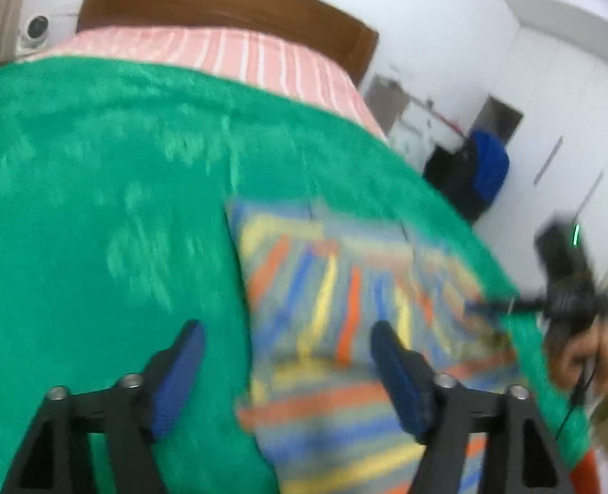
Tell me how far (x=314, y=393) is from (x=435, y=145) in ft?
6.431

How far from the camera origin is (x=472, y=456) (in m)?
0.158

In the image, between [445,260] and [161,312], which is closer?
[161,312]

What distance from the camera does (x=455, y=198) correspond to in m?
1.877

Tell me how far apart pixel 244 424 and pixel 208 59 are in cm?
130.5

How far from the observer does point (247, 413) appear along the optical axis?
0.139m

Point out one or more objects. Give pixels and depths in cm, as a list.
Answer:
- blue garment [492, 168]: 170.6 cm
- pink striped sheet [243, 50]: 107.1 cm
- green blanket [62, 204]: 17.6 cm

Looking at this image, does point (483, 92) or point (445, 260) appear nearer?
point (445, 260)

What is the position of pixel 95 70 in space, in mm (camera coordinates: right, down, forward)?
(-533, -471, 466)

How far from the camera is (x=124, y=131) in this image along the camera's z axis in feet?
0.985

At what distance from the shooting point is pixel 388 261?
33.7 cm

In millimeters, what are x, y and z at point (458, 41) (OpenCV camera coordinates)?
(1329, -1708, 1586)

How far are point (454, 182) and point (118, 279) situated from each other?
2094 millimetres

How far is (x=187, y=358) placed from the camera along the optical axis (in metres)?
0.090

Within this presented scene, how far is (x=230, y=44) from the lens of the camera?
1062mm

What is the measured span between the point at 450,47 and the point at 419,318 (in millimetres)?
2445

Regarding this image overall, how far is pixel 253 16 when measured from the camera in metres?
1.176

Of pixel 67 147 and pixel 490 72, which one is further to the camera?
pixel 490 72
